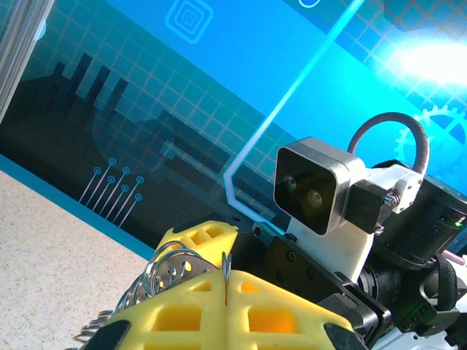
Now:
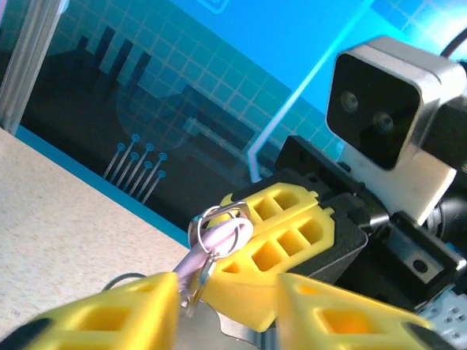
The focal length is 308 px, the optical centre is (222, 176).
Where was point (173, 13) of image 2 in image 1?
[150, 42]
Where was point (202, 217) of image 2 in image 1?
moved
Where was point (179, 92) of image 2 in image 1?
[156, 117]
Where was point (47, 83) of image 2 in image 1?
[22, 107]
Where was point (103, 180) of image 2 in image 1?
[79, 204]
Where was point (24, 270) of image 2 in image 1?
out of view
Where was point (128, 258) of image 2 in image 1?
[103, 284]
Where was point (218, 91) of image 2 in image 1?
[194, 117]
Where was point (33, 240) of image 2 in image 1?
[3, 270]
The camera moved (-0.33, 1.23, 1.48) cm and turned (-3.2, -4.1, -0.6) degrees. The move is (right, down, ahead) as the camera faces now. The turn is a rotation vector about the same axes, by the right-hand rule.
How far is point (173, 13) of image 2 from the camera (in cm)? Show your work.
Same point in image 1: (150, 42)
Lens distortion: small
With the camera's turn undone = (150, 42) rotated by (3.2, 4.1, 0.6) degrees = (173, 22)
Shift in y = 22 − 13 = 9 px, too small to triangulate
Estimated depth ≈ 58.4 cm
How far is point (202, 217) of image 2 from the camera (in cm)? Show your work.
Same point in image 1: it moved, so can't triangulate
Estimated depth ≈ 10.7 cm
